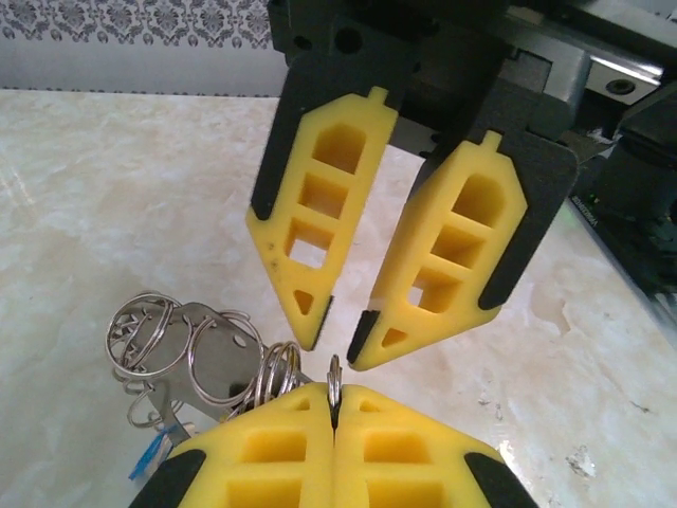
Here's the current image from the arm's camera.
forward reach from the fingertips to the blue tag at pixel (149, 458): 7 centimetres
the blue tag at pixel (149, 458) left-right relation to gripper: left
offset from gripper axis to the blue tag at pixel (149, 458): left by 9 centimetres and down by 11 centimetres
